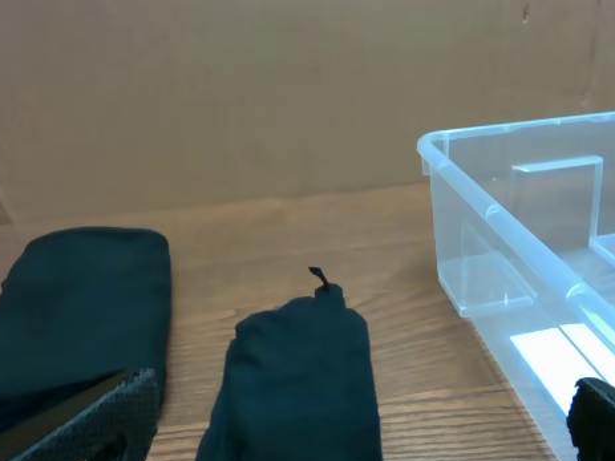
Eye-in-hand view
- gripper-frame up/down to the small black cloth @ x=295, y=417: 12.7cm down
- the small black cloth @ x=295, y=417 lateral side vs the fingertips: Left
- the container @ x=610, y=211 forward separation from the jaw tips along the tool axis: 33.9cm
- end effector approach distance the larger black cloth @ x=76, y=330: 17.9cm
